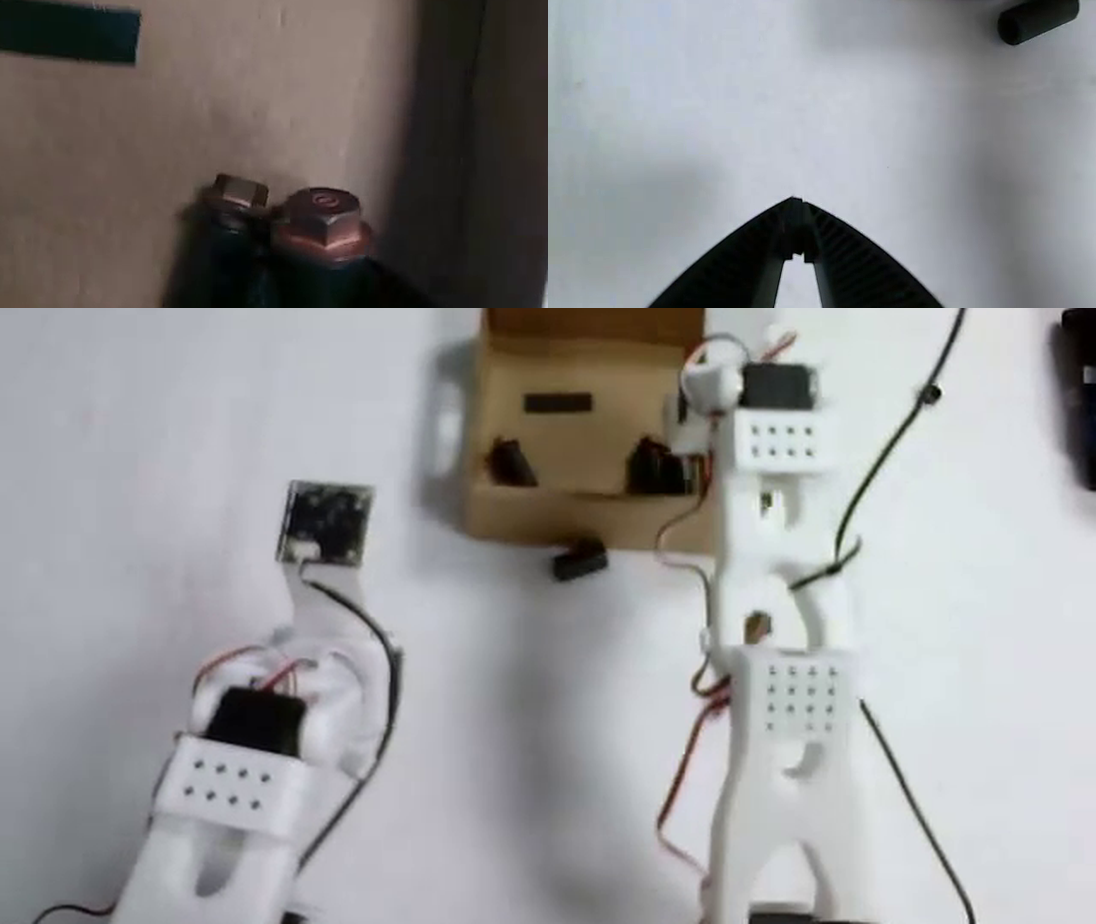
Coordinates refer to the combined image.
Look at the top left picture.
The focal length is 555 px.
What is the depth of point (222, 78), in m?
0.17
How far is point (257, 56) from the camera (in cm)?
17.4
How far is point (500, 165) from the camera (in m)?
0.14
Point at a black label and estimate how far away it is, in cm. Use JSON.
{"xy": [56, 27], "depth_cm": 17.2}
